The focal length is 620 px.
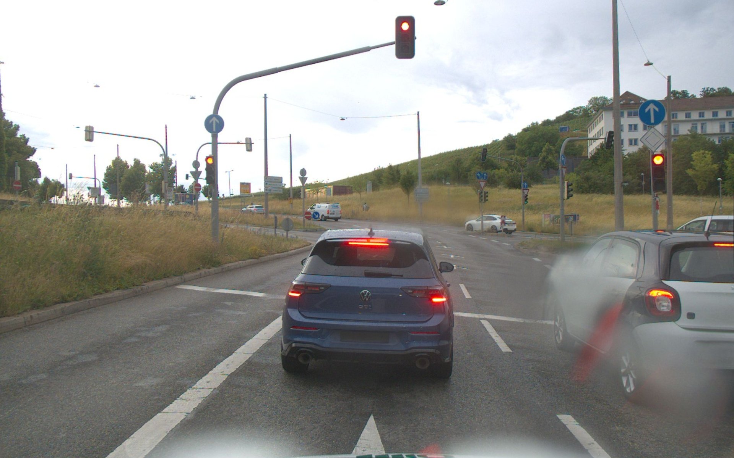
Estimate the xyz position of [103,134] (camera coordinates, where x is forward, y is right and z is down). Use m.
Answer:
(41.37, -18.04, -5.80)

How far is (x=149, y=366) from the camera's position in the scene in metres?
6.48

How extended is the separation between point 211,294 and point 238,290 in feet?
2.90

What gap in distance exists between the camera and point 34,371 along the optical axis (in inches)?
241

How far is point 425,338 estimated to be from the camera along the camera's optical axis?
18.7 feet

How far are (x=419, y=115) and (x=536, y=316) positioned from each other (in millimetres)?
59557

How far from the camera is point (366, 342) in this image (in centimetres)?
572

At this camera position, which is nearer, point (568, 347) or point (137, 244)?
point (568, 347)

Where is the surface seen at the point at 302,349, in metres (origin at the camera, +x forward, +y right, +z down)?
(5.72, -0.65, 1.10)

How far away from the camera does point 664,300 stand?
5.31m

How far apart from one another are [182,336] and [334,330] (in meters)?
3.29

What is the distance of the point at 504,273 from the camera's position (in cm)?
1923

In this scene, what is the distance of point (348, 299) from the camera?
576cm

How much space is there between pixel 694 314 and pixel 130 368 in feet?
18.0

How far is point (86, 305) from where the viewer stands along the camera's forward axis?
10.0 metres

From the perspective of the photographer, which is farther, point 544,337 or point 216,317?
point 216,317

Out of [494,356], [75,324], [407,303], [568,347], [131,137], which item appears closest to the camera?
[407,303]

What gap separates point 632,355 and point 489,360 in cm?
177

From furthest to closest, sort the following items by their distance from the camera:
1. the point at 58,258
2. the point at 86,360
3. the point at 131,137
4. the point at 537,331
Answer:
1. the point at 131,137
2. the point at 58,258
3. the point at 537,331
4. the point at 86,360

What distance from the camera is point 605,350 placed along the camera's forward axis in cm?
658

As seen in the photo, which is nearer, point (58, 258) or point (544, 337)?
point (544, 337)

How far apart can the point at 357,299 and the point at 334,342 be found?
0.43 metres

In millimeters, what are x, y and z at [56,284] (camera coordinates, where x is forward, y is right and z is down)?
(9854, -5064, 902)
